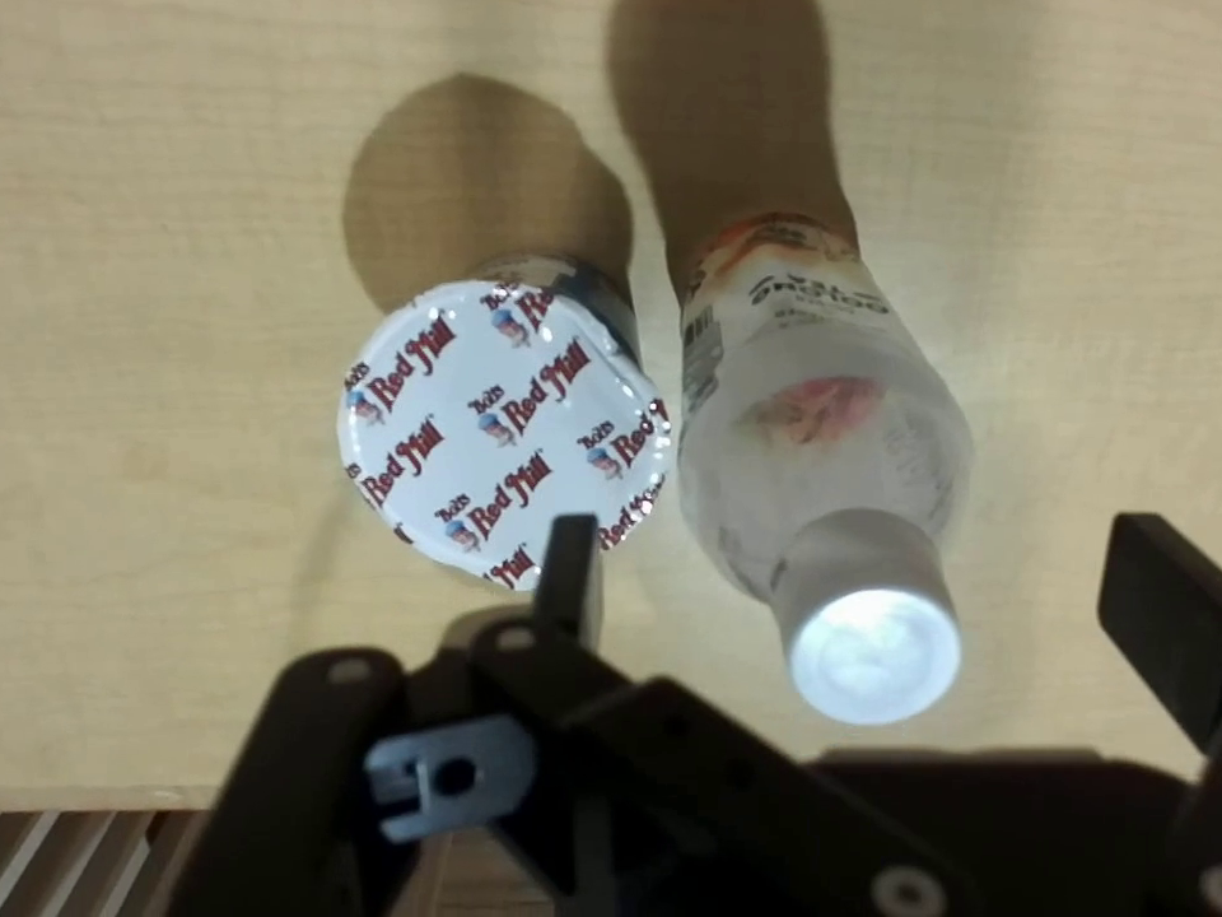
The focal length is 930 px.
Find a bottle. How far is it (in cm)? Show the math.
Pixel: (826, 434)
Endpoints: (678, 465), (966, 471)
Span in pixels = √((966 − 678)² + (471 − 465)²) = 288 px
True span ≈ 6.1 cm
Depth = focal length × true span ÷ span in pixels = 930 × 6.1 ÷ 288 = 19.7 cm
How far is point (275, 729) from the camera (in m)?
0.10
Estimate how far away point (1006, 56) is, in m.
0.31
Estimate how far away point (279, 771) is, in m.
0.09
